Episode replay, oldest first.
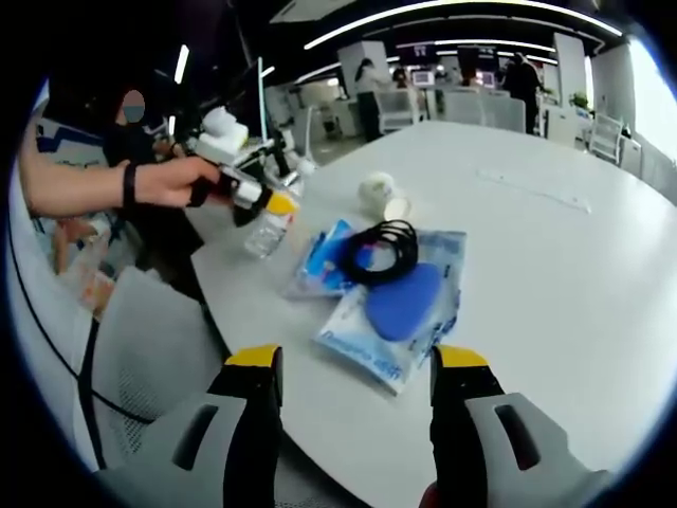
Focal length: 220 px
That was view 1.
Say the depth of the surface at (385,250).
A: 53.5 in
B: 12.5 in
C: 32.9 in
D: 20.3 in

B

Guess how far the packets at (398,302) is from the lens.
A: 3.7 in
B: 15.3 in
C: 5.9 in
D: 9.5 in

D

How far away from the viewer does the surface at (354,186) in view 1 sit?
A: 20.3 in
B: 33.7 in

A

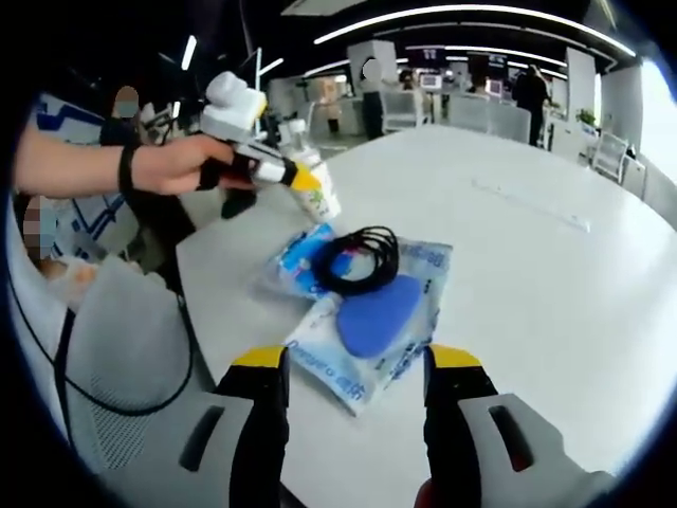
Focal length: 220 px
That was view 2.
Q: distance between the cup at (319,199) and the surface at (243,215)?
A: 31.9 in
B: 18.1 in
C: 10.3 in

C

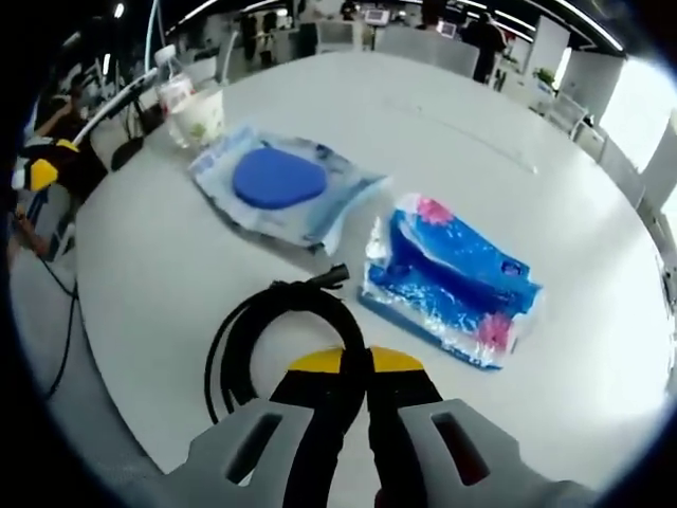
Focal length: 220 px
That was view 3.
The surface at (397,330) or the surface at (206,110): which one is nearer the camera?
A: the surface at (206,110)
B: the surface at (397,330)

B

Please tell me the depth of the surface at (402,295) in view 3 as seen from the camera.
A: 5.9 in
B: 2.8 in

A

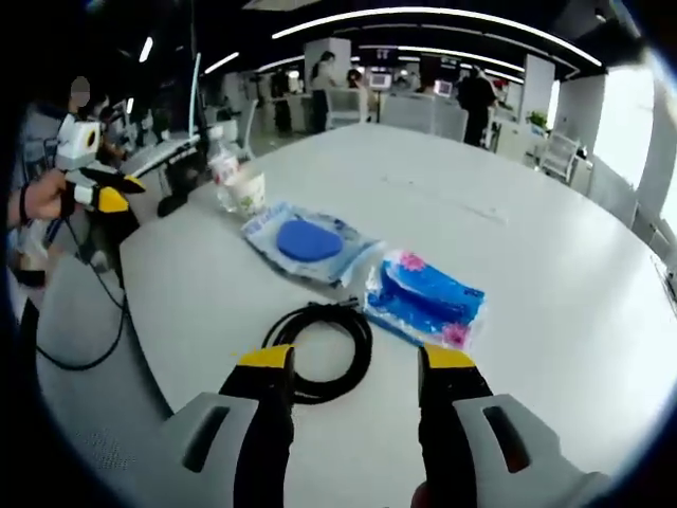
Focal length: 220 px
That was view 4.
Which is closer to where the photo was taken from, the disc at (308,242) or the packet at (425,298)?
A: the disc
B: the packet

B

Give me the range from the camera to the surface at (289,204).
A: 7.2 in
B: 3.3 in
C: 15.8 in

C

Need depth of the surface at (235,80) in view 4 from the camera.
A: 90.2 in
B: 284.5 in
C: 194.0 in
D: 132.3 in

D

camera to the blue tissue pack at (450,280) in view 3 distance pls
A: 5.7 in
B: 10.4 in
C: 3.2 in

A

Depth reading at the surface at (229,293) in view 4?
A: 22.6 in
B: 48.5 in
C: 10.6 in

C

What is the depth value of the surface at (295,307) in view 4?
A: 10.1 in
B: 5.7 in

A

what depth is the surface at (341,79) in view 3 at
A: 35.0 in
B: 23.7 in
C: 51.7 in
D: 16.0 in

D

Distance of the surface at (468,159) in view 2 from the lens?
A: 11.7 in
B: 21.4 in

B

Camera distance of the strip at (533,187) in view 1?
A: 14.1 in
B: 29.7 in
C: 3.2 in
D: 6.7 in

A

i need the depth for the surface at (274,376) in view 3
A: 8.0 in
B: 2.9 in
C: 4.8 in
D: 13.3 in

C

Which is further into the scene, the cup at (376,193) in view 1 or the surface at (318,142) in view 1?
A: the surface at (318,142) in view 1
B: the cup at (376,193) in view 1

A

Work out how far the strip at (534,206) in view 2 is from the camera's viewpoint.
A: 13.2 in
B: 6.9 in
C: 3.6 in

A

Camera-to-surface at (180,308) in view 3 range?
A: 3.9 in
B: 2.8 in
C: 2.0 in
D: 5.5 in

D

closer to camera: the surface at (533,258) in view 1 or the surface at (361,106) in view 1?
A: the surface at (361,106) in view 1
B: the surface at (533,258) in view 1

B

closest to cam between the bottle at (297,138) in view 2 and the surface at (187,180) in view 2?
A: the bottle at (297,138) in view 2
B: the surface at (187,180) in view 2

B

